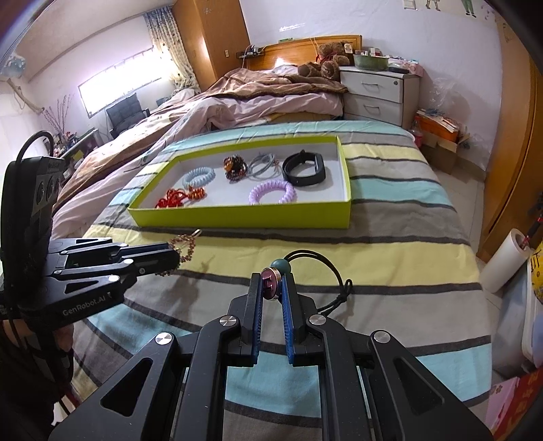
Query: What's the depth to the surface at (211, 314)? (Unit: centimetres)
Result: Approximately 15.6 centimetres.
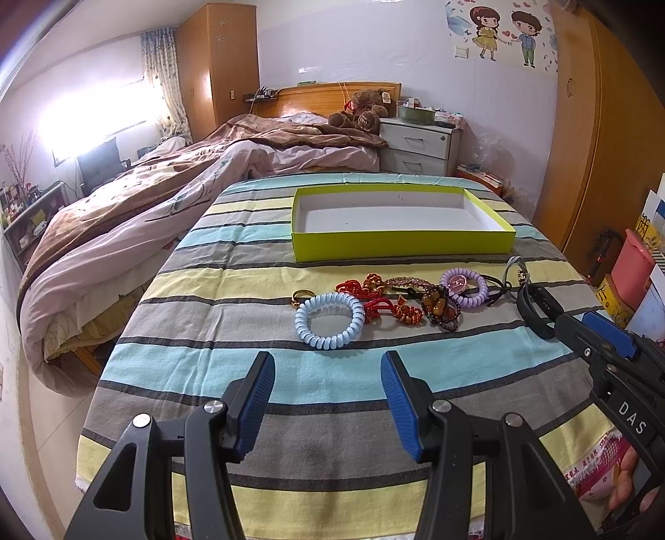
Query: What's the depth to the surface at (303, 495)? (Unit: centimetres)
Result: Approximately 10.8 centimetres.
